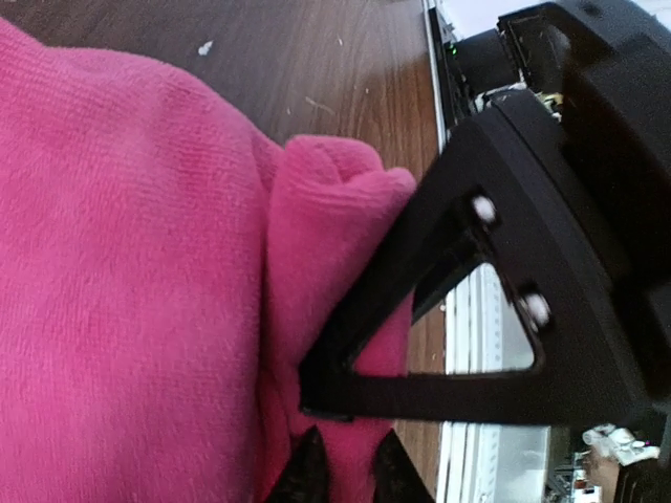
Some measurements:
- Should the jaws be shifted right to match up with the pink towel at (x=178, y=248)?
- no
